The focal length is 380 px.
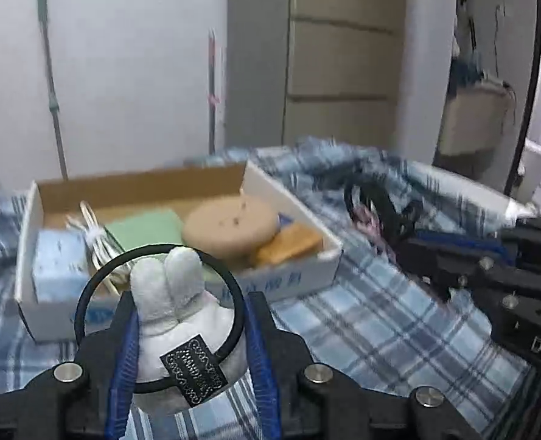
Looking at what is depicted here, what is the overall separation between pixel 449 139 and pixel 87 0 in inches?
70.00

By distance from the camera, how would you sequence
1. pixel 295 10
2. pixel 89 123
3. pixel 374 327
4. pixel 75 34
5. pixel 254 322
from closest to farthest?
pixel 254 322, pixel 374 327, pixel 295 10, pixel 75 34, pixel 89 123

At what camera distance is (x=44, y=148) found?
1201mm

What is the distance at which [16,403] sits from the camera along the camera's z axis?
6.1cm

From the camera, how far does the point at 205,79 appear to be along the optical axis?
1425mm

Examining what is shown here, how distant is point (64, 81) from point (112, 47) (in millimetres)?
220

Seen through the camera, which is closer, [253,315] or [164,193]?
[253,315]

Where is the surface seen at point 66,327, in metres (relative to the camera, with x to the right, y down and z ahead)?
(-0.129, 0.072, 0.208)

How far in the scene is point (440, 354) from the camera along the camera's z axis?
0.829ft

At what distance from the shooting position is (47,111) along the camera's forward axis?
1143mm

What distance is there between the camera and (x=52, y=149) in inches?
47.86

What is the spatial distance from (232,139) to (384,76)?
0.67 m

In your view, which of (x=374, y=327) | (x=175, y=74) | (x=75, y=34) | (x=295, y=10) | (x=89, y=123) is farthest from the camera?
(x=175, y=74)

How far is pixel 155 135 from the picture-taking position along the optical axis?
1422 millimetres

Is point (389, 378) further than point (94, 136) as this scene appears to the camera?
No

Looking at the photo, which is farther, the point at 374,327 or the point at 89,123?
the point at 89,123

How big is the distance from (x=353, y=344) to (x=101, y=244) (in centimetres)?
20.9

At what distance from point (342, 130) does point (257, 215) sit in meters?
1.04

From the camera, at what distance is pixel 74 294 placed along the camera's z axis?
0.762 feet

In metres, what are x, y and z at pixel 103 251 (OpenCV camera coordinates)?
(-0.128, 0.026, 0.268)

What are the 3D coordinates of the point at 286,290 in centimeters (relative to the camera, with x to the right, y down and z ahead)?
(1.4, 5.4, 28.5)

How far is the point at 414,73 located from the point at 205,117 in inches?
37.43

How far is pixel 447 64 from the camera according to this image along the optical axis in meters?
1.55
